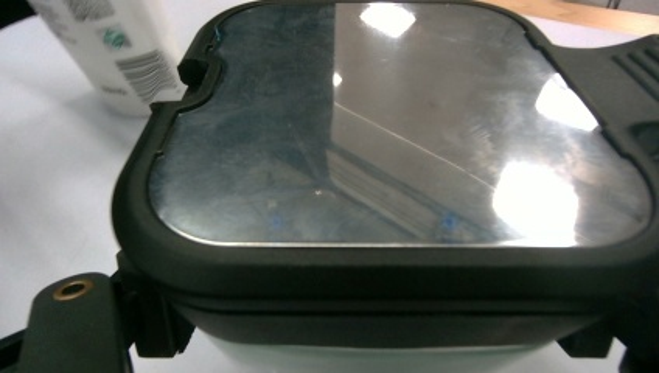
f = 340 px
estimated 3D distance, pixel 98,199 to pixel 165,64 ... 0.085 meters
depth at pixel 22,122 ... 0.231 meters
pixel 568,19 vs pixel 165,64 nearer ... Pixel 165,64
